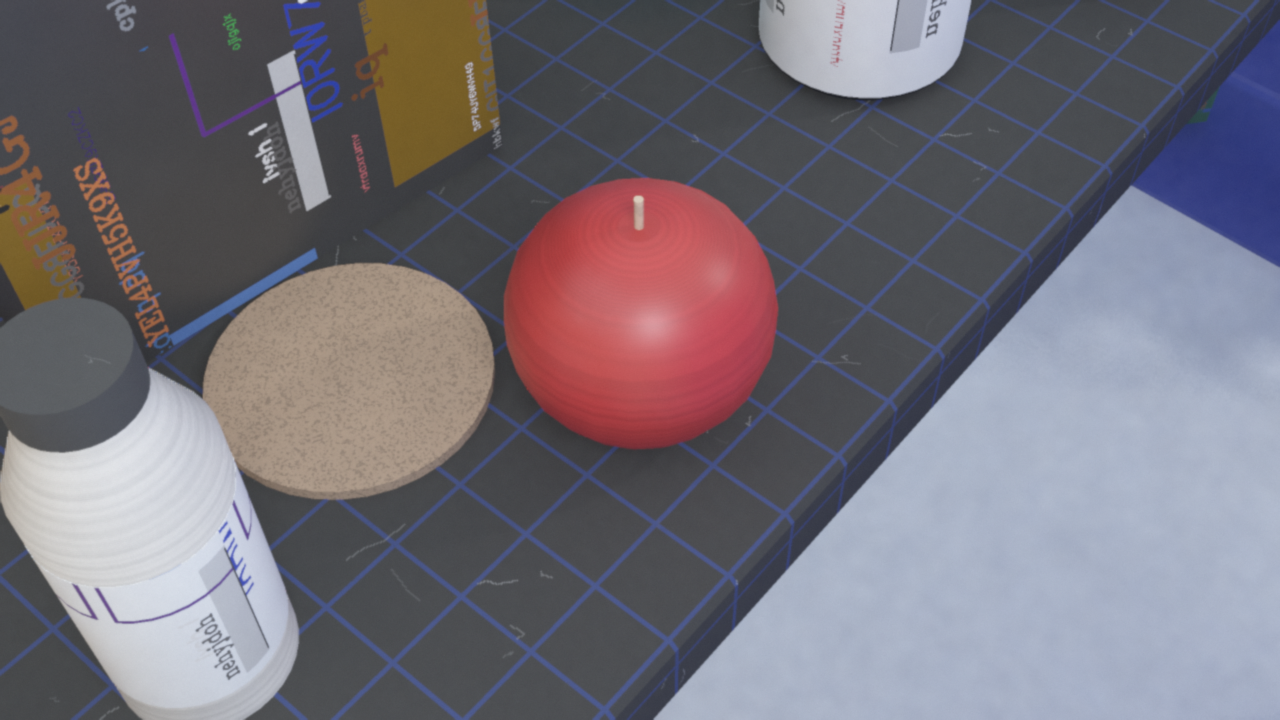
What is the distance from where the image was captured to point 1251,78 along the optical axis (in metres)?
1.541

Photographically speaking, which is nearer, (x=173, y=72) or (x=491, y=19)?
(x=173, y=72)

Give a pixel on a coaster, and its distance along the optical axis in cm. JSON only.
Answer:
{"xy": [350, 380], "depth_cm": 44.8}

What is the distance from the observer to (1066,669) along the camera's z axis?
135.8 centimetres

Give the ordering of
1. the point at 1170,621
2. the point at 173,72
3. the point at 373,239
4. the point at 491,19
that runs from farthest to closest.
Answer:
the point at 1170,621, the point at 491,19, the point at 373,239, the point at 173,72

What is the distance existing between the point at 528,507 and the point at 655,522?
37 mm

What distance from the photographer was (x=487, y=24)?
1.552 ft

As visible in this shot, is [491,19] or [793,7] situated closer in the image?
[793,7]

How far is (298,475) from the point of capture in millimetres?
427

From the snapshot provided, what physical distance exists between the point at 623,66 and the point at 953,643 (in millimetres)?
959

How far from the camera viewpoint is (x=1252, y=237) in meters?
1.678

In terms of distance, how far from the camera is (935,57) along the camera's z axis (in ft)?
1.696

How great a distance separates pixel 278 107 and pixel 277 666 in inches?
6.31

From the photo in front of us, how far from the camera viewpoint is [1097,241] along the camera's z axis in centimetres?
168.5

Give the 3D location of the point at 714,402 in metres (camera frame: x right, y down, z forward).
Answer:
(0.020, 0.011, 0.401)

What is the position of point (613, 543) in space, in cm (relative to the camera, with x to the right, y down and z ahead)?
(-0.7, 5.1, 41.6)

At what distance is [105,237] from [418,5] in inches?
4.49

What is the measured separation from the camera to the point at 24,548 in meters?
0.418
